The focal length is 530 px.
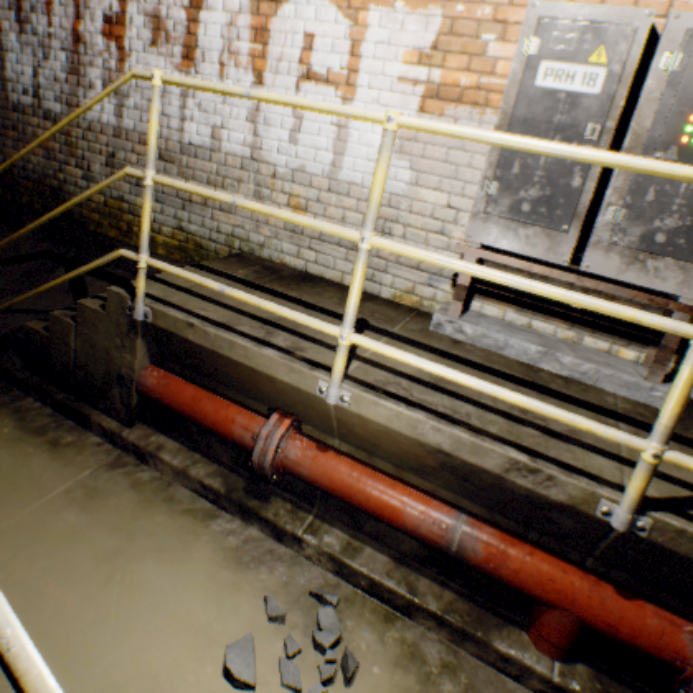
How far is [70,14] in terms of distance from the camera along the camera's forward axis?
4.11m

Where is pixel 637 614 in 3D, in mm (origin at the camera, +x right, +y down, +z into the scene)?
(1151, 1050, 2386)

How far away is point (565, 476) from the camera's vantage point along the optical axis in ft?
7.50

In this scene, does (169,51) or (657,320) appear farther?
(169,51)

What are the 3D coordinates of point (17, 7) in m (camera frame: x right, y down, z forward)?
(-3.08, -3.16, 4.33)

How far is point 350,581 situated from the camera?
2.82 metres

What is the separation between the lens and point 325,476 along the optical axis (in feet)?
9.12

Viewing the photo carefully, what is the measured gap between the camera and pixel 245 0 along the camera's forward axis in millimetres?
3464

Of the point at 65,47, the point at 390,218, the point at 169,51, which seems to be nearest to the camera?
the point at 390,218

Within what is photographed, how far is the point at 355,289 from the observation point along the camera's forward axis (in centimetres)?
234

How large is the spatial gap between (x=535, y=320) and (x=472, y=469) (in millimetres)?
1402

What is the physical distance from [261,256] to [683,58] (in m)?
2.90

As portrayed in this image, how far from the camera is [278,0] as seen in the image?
11.1 feet

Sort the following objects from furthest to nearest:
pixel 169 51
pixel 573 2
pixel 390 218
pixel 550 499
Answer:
pixel 169 51 → pixel 390 218 → pixel 573 2 → pixel 550 499

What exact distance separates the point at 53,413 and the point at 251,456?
146 cm

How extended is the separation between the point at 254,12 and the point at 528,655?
409 cm

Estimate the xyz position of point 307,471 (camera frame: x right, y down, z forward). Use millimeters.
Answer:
(-213, 622, 2813)

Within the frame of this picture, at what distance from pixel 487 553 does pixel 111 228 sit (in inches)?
162

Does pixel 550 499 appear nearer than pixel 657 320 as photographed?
No

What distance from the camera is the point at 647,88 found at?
2.59 metres

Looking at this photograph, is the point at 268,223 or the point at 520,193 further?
the point at 268,223

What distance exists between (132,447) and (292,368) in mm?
1295

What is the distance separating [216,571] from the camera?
270 cm
